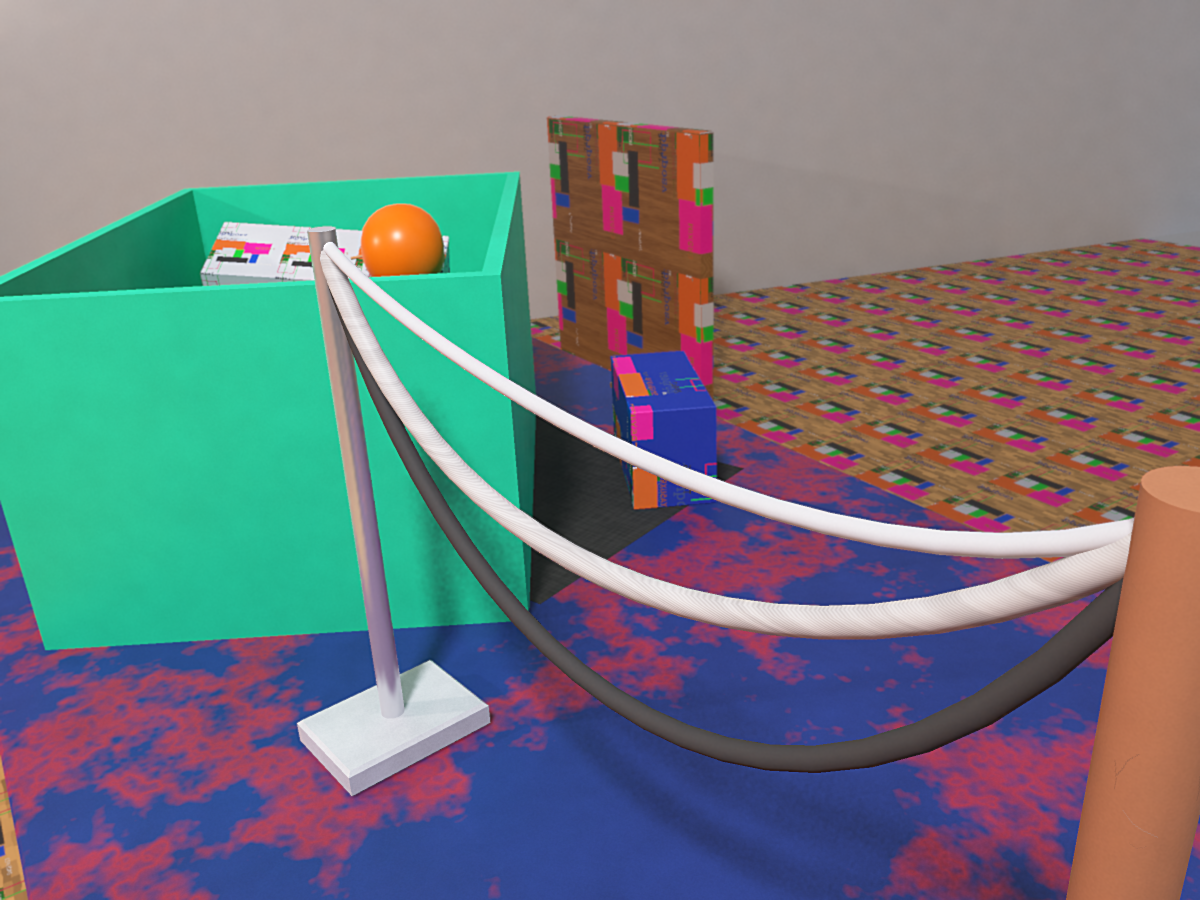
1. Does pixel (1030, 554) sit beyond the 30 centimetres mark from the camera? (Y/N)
N.
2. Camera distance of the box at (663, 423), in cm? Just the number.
75.6
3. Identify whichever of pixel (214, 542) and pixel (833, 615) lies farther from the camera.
pixel (214, 542)
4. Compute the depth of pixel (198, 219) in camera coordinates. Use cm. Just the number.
92.1
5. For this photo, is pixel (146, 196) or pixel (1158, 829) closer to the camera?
pixel (1158, 829)
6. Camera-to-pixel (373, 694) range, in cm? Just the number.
55.7
